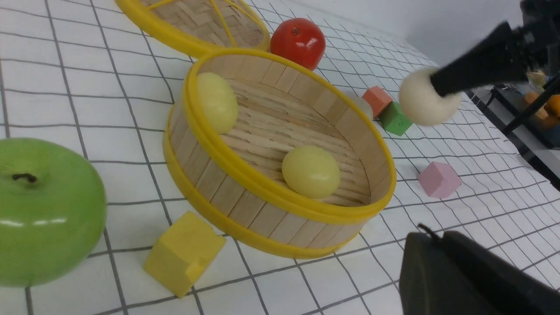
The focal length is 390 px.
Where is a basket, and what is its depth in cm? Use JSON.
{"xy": [298, 113], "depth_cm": 45.3}
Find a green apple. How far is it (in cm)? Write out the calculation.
Location: (53, 199)
Endpoints: (53, 143), (53, 279)
Size in pixels = 279 - 143 = 136 px
Real size ≈ 7.2 cm
Depth = focal length × real size / size in pixels = 390 × 7.2 / 136 = 20.6 cm
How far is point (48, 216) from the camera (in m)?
0.190
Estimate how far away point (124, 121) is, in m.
0.345
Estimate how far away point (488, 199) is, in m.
0.613
